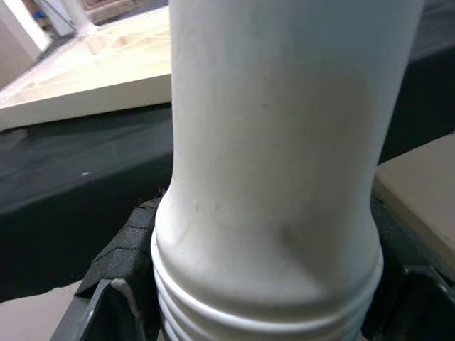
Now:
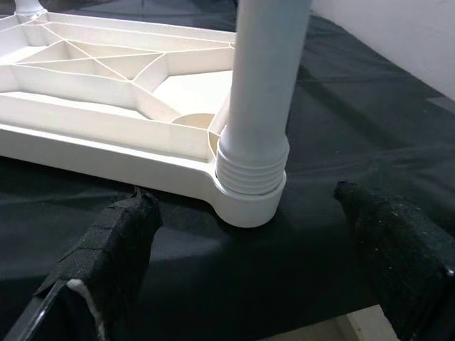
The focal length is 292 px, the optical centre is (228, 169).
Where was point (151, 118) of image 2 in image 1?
hidden
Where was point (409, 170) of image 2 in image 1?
out of view
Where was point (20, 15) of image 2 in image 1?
[80, 35]
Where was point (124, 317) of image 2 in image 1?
on the gripper
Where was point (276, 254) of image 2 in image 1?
hidden
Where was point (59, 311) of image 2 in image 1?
on the gripper
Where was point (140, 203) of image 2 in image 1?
on the gripper
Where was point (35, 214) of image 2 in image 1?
[152, 128]
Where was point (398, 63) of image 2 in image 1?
out of view
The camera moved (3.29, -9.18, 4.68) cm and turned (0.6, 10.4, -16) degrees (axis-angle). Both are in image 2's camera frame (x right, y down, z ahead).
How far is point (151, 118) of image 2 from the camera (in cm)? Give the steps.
Same point in image 1: hidden, so can't triangulate
Estimated depth ≈ 29.9 cm
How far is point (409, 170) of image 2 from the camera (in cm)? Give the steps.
Same point in image 1: out of view, so can't triangulate
Estimated depth ≈ 26.1 cm
